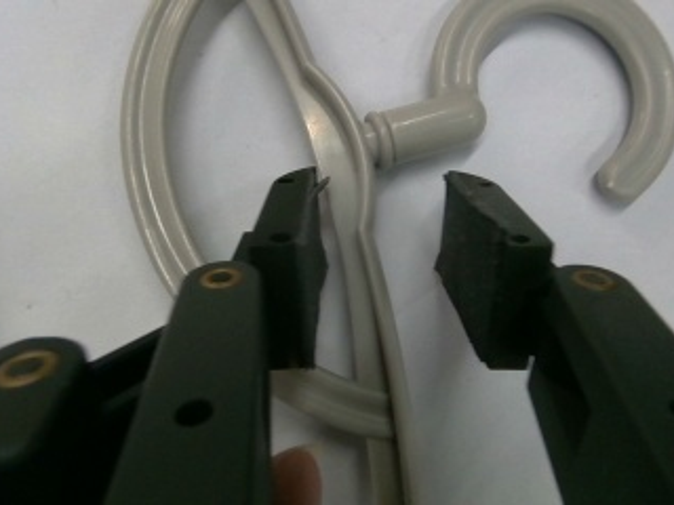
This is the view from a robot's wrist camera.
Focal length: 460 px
camera range to the spot at pixel column 314, row 419 - 99 millimeters
the spot at pixel column 217, row 74 distance from viewpoint - 110 millimeters
the spot at pixel column 375, row 51 distance from lens - 112 millimeters
lens-to-spot at pixel column 300, row 62 distance - 108 millimeters
depth at the spot at pixel column 333, row 230 - 104 millimeters
